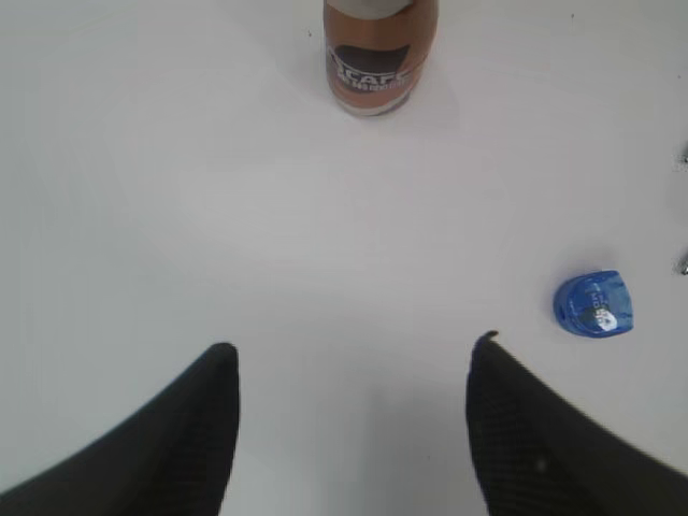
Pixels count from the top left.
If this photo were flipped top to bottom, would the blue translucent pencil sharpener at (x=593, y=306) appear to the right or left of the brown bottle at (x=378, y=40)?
Right
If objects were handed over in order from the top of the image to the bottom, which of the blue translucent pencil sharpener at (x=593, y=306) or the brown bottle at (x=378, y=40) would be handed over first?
The brown bottle
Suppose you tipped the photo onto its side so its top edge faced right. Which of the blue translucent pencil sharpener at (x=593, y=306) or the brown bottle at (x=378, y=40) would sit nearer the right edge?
The brown bottle
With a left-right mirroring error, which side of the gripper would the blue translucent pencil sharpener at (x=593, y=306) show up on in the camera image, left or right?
Left
